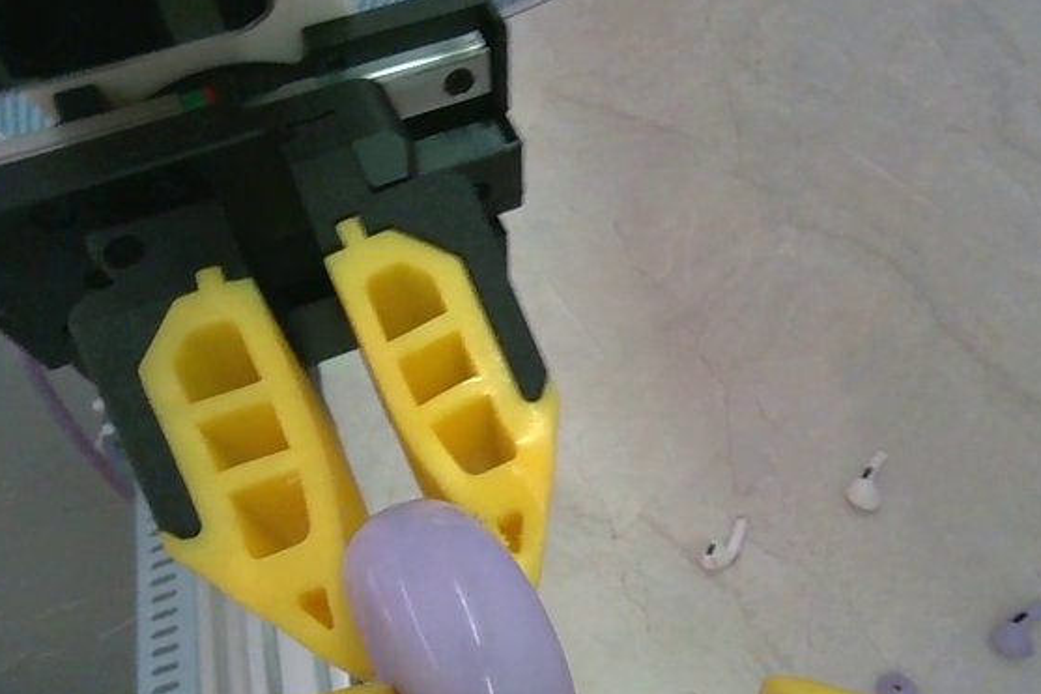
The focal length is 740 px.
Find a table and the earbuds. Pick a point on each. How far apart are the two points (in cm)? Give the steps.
Table: pixel (817, 217), depth ≈ 43.1 cm
Earbuds: pixel (868, 483), depth ≈ 35.5 cm
Gap across the image ≈ 15.2 cm
Depth gap = 43.1 − 35.5 = 7.6 cm
Distance = √(gap across the image² + depth gap²) = √(15.2² + 7.6²) = 17.0 cm
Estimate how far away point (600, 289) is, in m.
0.45
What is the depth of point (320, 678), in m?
0.39
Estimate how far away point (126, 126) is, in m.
0.11
